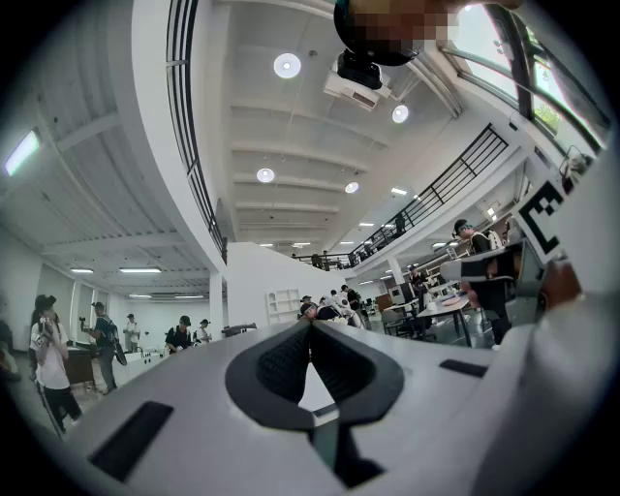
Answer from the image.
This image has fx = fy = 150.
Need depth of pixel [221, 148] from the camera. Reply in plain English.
I'd estimate 3.17 m.
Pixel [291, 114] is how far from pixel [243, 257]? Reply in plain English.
Roughly 4.92 m in a straight line.
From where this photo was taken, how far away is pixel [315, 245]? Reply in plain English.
Close to 11.52 m.
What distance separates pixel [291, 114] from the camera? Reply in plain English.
Roughly 3.67 m from the viewpoint.
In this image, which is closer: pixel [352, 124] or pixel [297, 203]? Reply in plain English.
I'd say pixel [352, 124].
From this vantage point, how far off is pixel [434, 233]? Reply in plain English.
4.49 m.
